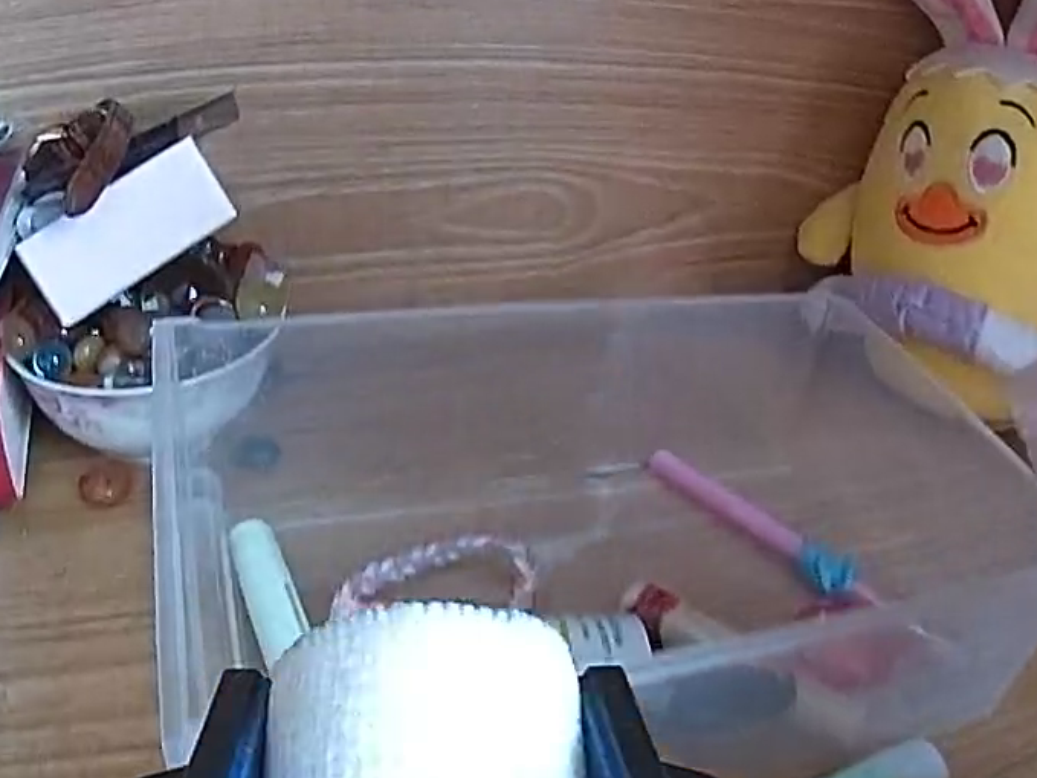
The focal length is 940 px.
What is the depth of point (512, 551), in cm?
31.5
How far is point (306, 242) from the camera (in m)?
0.395
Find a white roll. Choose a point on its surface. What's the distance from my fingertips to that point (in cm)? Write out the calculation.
Where the fingertips would meet: pixel (427, 708), depth ≈ 13.1 cm
White roll: pixel (423, 729), depth ≈ 9.5 cm
Forward = object depth − fingertip depth = 9.5 − 13.1 = -3.6 cm
Right of the fingertips ≈ 0.0 cm
Down from the fingertips ≈ -0.7 cm
Straight-line distance = √(forward² + right² + down²) = √((-3.6)² + 0.0² + (-0.7)²) = 3.7 cm
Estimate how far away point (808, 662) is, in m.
0.199
